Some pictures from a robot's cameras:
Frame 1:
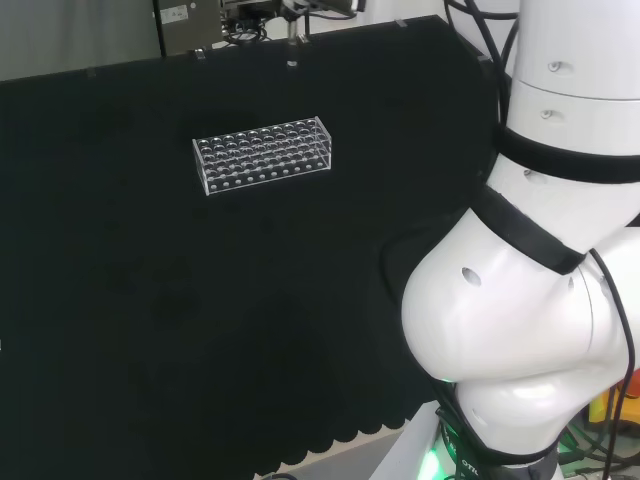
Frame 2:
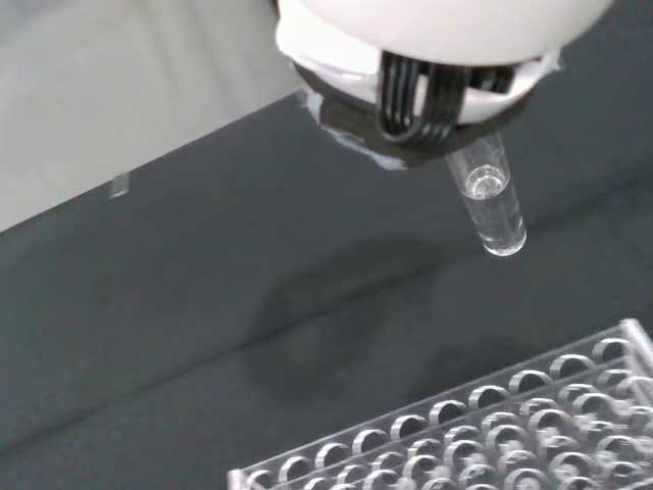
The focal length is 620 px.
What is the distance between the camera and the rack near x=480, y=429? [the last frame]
around 0.366 m
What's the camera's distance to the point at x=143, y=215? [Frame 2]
around 0.705 m
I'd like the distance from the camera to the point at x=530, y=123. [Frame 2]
around 0.567 m
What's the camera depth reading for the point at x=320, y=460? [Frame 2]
around 0.374 m
